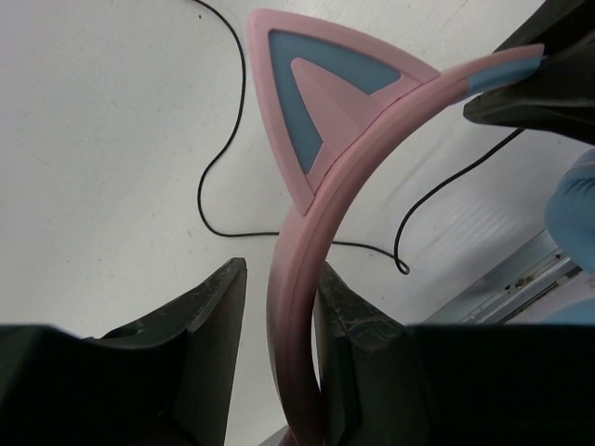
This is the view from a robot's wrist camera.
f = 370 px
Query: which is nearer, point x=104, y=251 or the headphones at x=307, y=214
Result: The headphones at x=307, y=214.
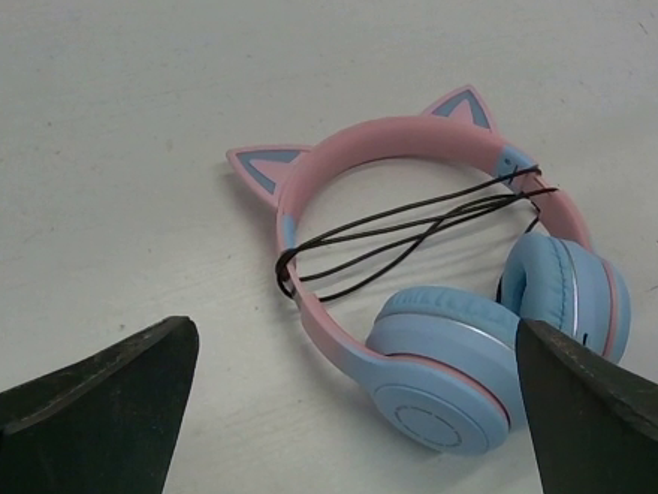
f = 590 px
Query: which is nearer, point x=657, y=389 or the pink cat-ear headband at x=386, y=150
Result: Point x=657, y=389.
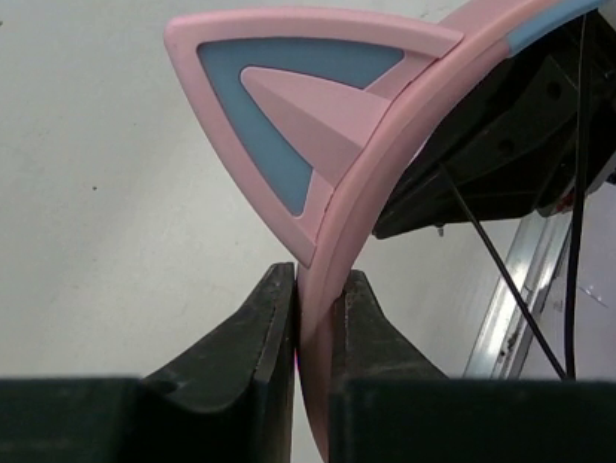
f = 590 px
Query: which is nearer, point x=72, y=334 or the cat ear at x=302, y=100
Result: The cat ear at x=302, y=100.
